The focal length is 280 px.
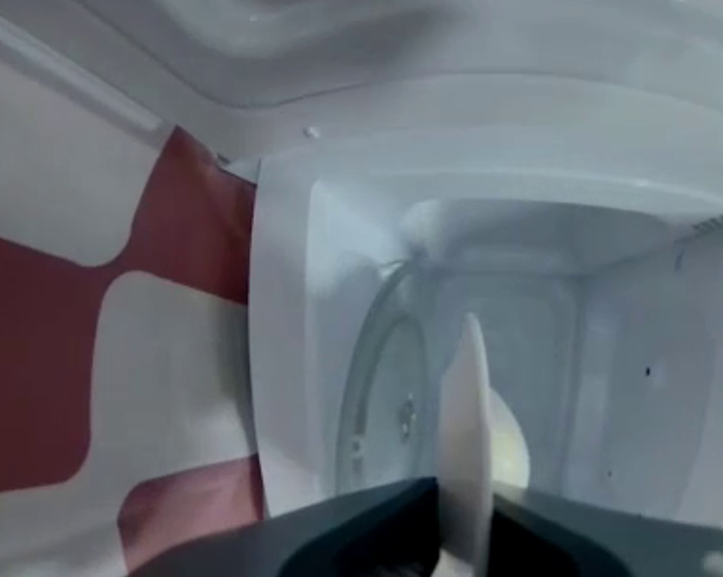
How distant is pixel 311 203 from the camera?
0.115 m

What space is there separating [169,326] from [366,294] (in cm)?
9.0

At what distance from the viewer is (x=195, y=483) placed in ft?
0.325

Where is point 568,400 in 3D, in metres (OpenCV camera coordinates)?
(0.247, 0.132, 0.266)

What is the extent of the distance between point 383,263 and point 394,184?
0.068 m

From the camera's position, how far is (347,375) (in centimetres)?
13.4

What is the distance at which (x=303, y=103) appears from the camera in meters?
0.076

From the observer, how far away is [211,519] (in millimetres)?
99

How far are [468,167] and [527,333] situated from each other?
0.907 feet

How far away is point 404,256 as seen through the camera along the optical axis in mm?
203

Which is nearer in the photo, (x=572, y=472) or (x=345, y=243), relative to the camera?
(x=345, y=243)

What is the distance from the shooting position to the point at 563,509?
4.9 centimetres

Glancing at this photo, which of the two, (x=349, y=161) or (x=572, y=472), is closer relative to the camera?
(x=349, y=161)

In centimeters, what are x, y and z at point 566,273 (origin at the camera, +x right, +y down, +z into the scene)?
(21.9, -2.4, 26.0)

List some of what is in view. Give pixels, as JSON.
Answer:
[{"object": "glass turntable", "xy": [377, 405]}, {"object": "dish", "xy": [510, 447]}]

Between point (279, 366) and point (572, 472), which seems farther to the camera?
point (572, 472)

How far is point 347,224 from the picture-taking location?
13.1cm

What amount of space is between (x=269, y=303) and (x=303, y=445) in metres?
0.062
